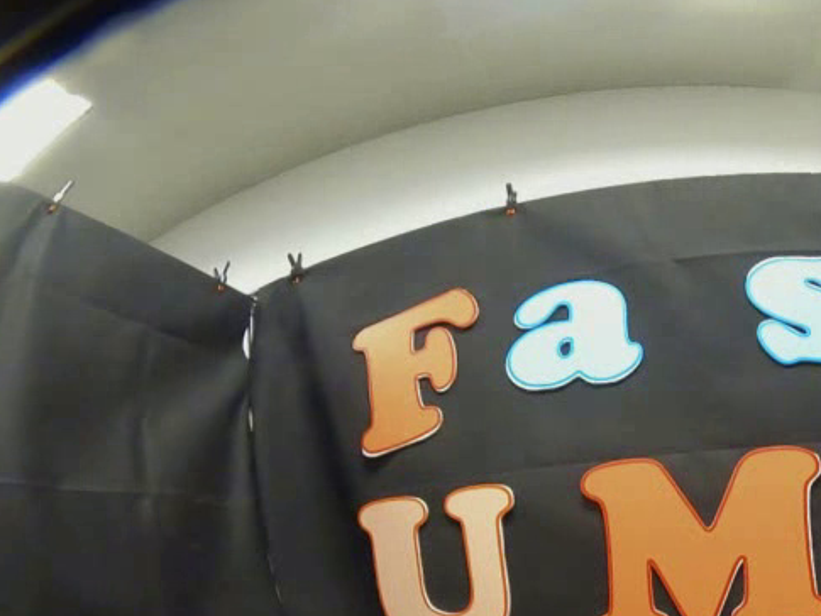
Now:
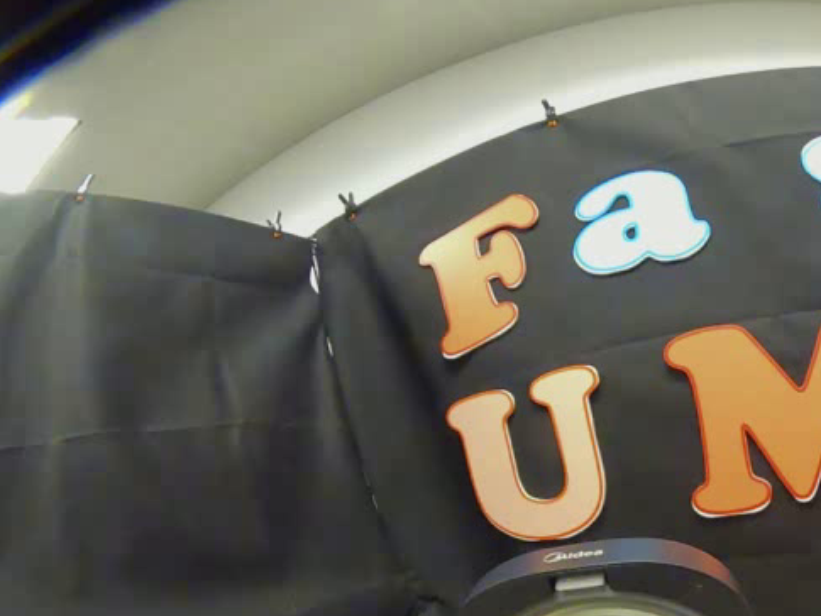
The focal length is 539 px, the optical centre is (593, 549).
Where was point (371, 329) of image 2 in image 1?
[295, 409]
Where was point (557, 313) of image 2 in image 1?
[481, 425]
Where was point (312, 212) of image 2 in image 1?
[258, 267]
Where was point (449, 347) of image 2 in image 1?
[369, 445]
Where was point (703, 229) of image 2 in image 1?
[636, 352]
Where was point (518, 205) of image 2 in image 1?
[460, 301]
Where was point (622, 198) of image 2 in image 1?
[562, 309]
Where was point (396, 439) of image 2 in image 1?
[307, 528]
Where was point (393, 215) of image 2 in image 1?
[335, 288]
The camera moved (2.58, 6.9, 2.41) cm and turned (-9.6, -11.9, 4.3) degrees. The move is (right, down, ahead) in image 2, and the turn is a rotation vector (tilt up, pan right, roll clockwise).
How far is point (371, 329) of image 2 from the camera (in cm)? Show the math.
Same point in image 1: (295, 409)
Lens distortion: too large to triangulate
Depth ≈ 100.5 cm
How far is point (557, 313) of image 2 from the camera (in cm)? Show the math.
Same point in image 1: (481, 425)
Lens distortion: too large to triangulate
Depth ≈ 80.8 cm
